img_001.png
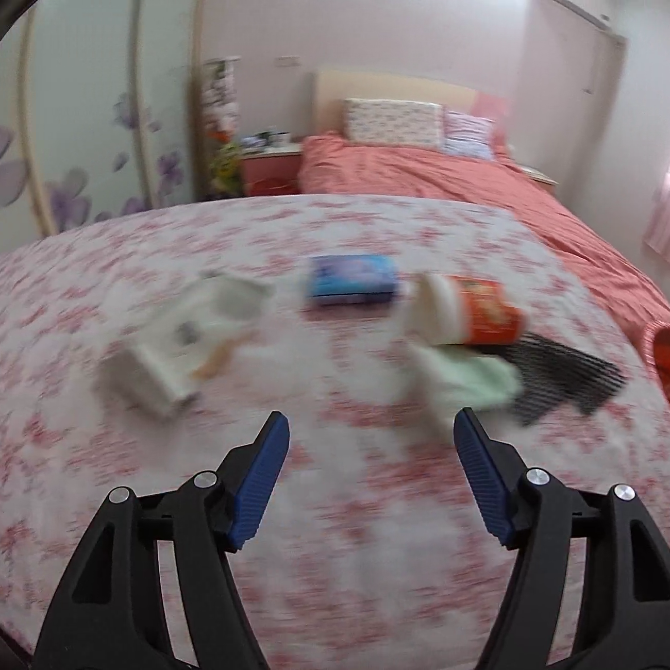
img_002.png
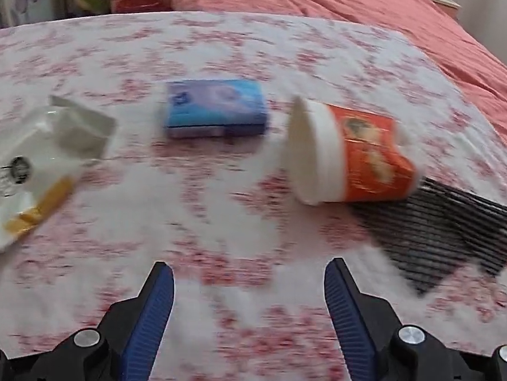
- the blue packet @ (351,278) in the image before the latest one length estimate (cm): 7.4
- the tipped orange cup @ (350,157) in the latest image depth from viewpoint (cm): 19.1
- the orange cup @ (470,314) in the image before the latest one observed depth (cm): 20.7
